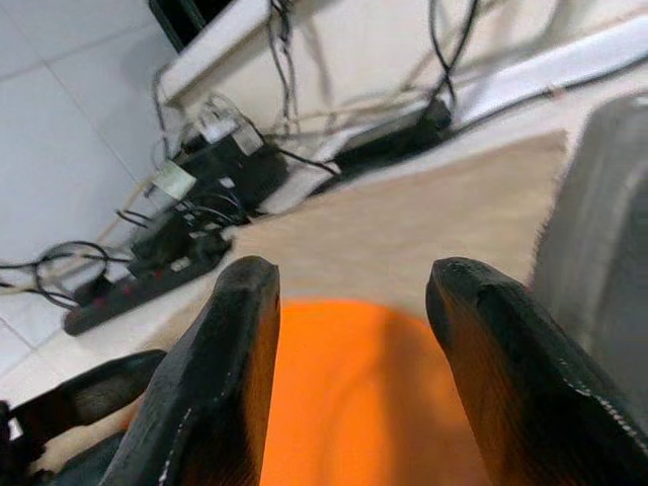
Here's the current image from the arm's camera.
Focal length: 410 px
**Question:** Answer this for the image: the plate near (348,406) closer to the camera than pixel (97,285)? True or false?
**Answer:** True

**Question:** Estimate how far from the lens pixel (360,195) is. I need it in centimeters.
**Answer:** About 41.1 cm

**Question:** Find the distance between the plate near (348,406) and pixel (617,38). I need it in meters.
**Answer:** About 0.366 m

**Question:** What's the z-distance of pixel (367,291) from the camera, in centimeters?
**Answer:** About 26.4 cm

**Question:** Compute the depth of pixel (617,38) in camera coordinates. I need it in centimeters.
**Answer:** About 33.3 cm

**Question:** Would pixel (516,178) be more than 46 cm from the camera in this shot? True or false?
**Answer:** False

